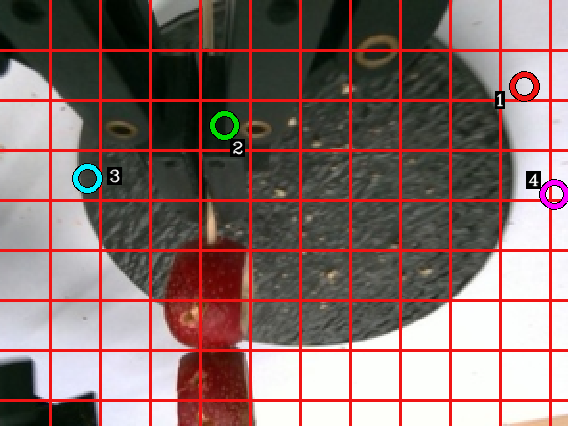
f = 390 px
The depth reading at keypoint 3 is 0.187m.
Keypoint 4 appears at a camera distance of 0.200m.
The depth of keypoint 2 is 0.070m.
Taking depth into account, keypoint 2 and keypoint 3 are 0.146m apart.
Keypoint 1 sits 0.169m from the camera.
